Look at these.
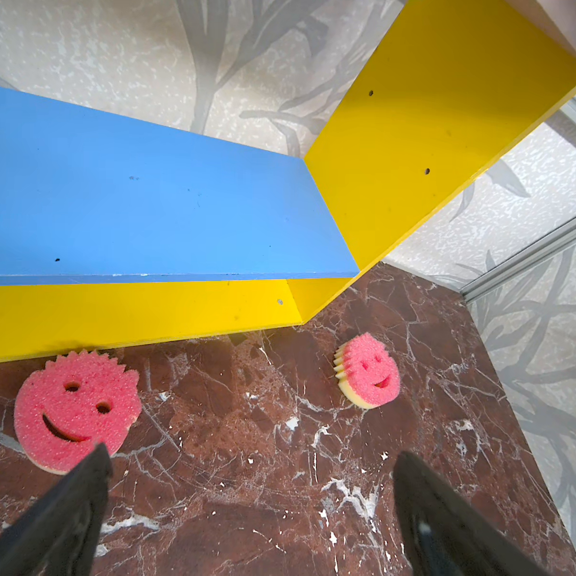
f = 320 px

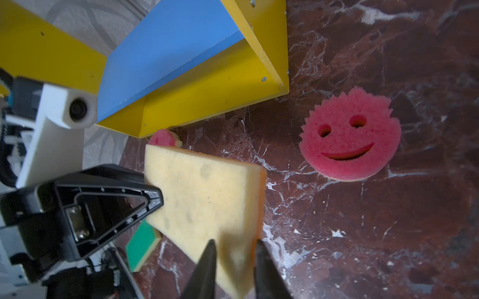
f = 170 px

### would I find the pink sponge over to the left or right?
Right

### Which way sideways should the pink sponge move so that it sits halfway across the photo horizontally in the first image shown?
Right

